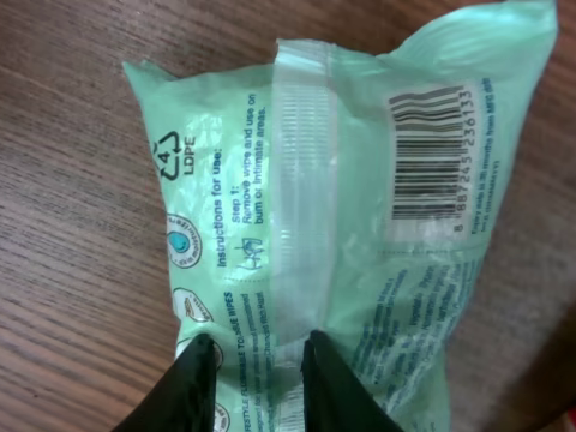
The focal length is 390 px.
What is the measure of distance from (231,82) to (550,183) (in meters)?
0.086

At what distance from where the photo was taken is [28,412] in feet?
0.420

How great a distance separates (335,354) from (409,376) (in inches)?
1.10

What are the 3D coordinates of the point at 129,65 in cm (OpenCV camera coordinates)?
(-3.9, -3.7, 9.4)

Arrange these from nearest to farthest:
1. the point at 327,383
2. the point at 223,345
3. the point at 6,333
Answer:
the point at 327,383 → the point at 223,345 → the point at 6,333

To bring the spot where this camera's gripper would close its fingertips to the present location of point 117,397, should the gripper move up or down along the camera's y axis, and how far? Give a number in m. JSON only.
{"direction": "down", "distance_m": 0.027}

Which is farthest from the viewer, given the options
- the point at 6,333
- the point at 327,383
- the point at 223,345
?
the point at 6,333

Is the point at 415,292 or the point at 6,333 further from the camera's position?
the point at 6,333

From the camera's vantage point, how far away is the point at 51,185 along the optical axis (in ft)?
0.342

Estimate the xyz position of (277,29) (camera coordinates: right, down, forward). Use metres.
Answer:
(-0.003, -0.045, 0.094)

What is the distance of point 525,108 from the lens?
8.4cm

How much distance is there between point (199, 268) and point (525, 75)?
79 millimetres

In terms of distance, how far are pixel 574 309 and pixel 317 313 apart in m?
0.081

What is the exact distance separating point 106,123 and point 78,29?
23 millimetres

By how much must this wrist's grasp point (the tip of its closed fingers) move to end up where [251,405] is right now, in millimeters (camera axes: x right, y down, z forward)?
(-2, 13, 1)

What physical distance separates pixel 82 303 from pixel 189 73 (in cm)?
7.6

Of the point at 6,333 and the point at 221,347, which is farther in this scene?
the point at 6,333

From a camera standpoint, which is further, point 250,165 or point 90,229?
point 90,229

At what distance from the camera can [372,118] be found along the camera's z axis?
3.02 inches

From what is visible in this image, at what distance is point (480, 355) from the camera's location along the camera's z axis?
0.122m

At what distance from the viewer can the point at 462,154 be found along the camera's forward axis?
7.9 centimetres

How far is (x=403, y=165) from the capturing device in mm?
78

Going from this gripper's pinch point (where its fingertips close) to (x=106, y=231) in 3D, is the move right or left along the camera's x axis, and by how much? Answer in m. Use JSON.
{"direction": "left", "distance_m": 0.045}

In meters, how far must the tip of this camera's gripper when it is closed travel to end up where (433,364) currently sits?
0.046

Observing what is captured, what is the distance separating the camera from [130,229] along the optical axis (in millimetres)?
109

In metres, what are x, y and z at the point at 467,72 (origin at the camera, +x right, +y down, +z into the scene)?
(0.036, -0.029, 0.081)

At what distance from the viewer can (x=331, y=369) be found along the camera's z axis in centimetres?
7.4
